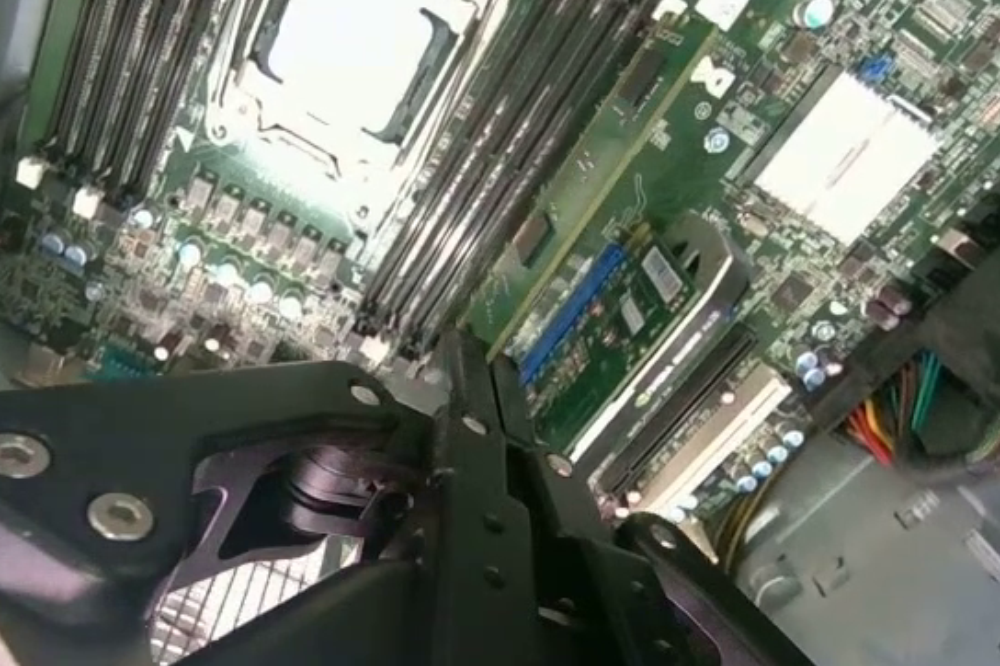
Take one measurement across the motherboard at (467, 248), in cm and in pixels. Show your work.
Actual size ≈ 34.6 cm
Opposite edges: (6, 248), (931, 248)
Apparent size = 931 - 6 = 925 px
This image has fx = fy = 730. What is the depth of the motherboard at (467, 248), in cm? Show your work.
Depth = focal length * actual size / apparent size = 730 * 34.6 / 925 = 27.3 cm
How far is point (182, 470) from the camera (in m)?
0.084
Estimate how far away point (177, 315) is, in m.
0.291
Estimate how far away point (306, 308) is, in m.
0.286
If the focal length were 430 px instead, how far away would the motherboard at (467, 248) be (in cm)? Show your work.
Depth = focal length * actual size / apparent size = 430 * 34.6 / 925 = 16.1 cm
